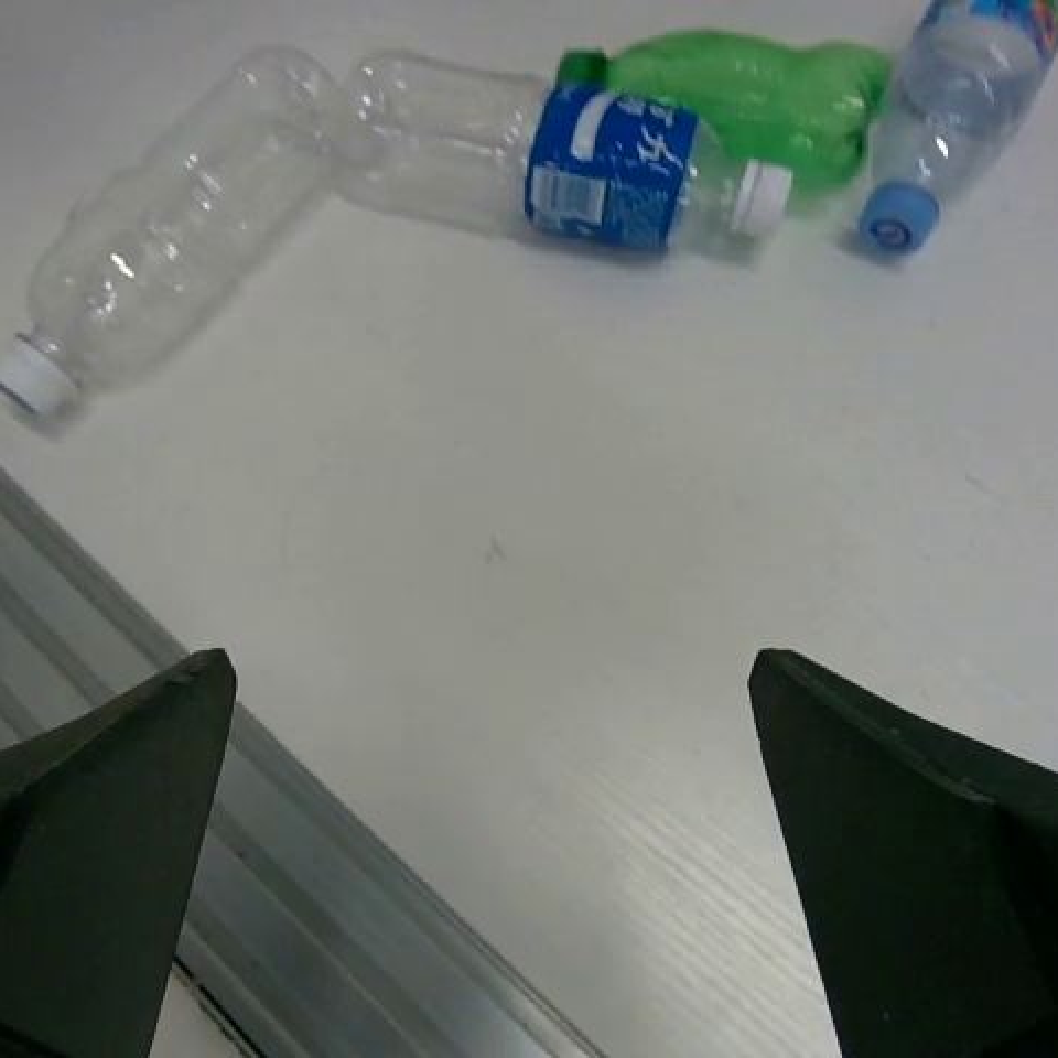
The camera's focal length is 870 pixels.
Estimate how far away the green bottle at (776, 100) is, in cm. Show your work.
Actual span ≈ 12.4 cm
Opposite edges: (623, 53), (867, 129)
Apparent span = √((867 − 623)² + (129 − 53)²) = 256 px
Distance = focal length × actual span / apparent span = 870 × 12.4 / 256 = 42.1 cm
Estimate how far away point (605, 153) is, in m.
0.375
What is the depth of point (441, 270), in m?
0.425
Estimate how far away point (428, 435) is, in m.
0.388
